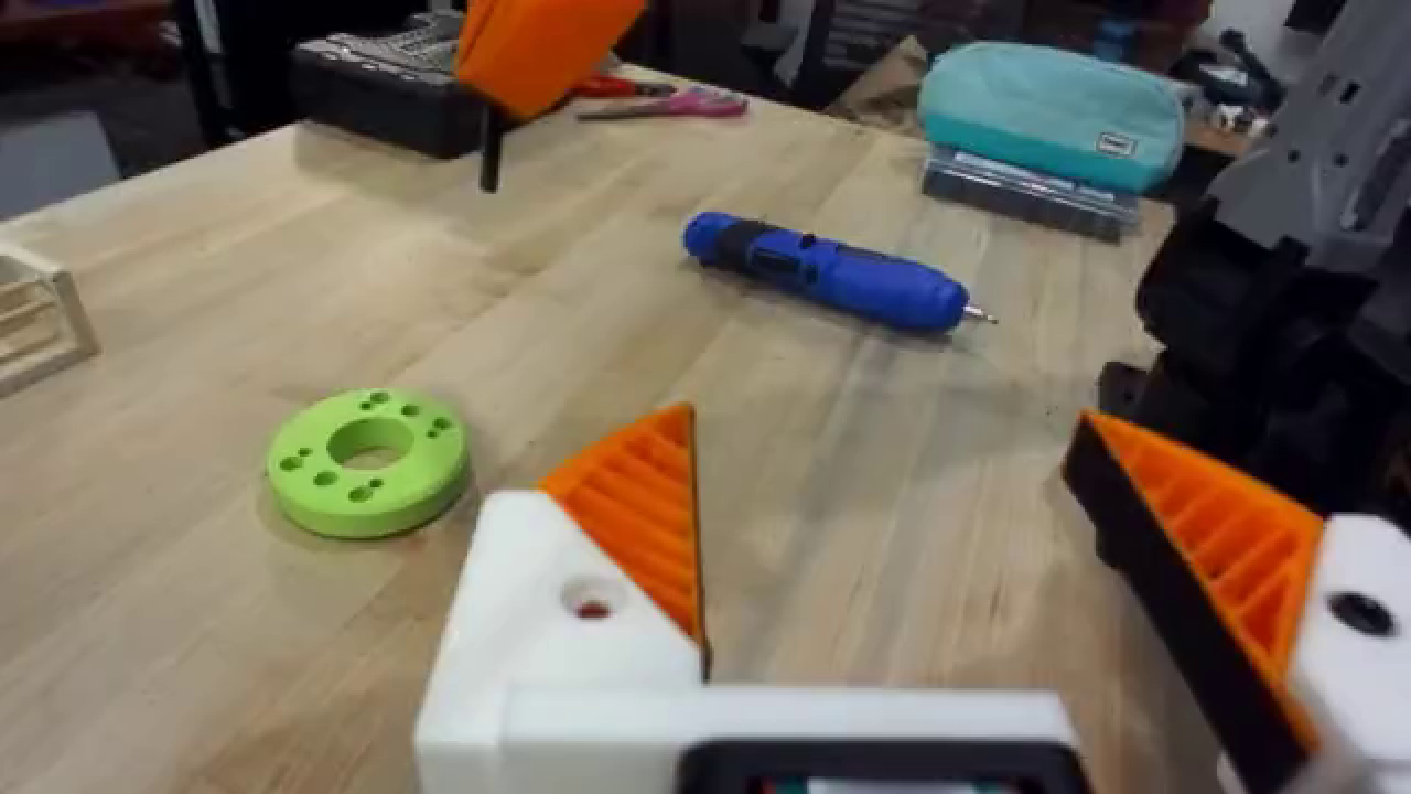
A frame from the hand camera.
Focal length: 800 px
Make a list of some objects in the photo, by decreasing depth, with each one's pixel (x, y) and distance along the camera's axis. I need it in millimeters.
- pink scissors: [693, 102]; 878 mm
- teal pencil case: [1052, 111]; 749 mm
- black tool case: [400, 89]; 665 mm
- blue electric screwdriver: [869, 285]; 541 mm
- green plastic ring: [309, 481]; 353 mm

